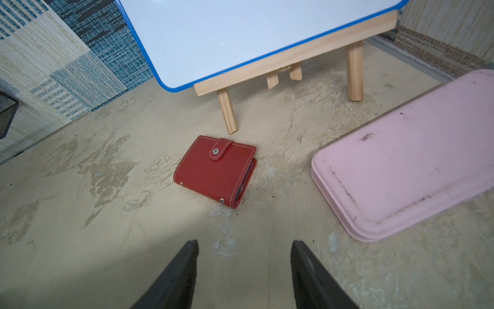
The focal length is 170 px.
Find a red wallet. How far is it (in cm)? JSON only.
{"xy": [217, 165], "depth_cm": 23.7}
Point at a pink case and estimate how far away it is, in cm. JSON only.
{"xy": [415, 162], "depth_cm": 15.4}
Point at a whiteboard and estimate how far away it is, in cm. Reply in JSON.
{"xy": [198, 39], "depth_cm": 20.7}
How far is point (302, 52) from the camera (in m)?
0.19
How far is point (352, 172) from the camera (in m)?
0.17
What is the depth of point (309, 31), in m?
0.19
